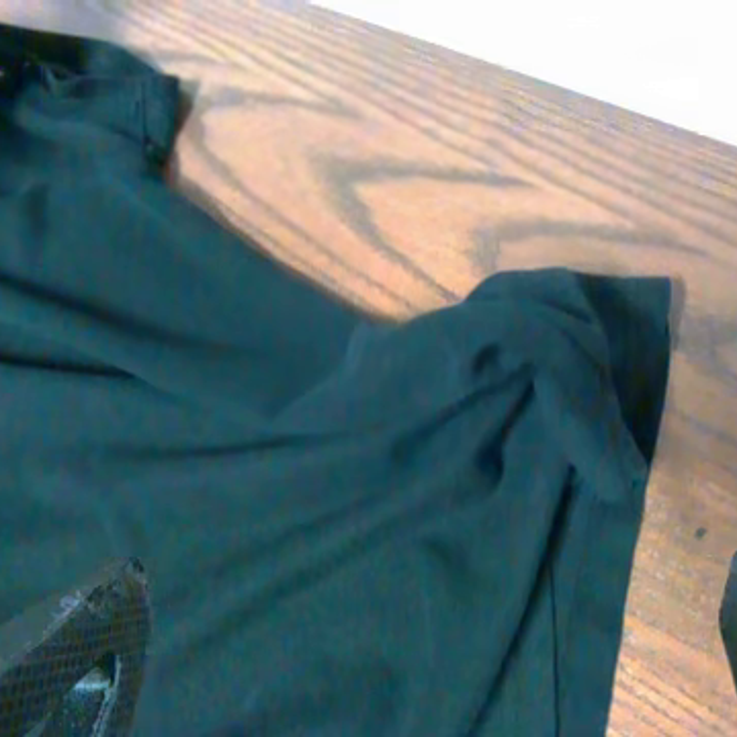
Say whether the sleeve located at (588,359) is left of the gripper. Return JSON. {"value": false}
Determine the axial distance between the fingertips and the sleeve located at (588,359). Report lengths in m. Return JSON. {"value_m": 0.145}
